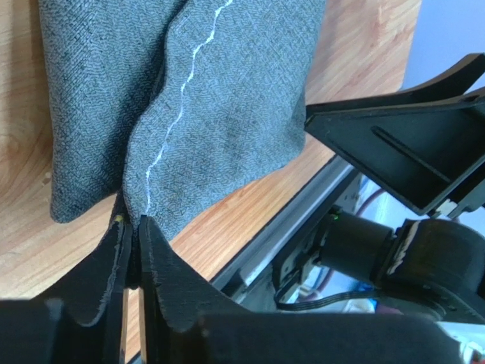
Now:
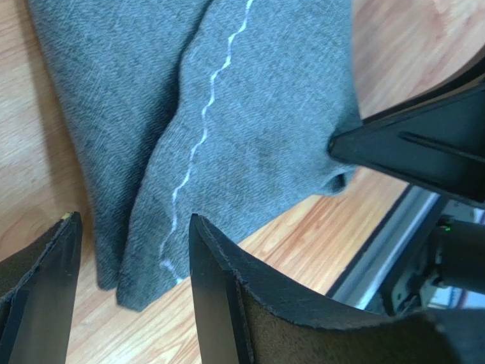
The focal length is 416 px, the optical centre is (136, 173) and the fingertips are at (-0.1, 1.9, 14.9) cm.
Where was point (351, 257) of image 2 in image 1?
[259, 229]
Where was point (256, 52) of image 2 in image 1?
[237, 28]
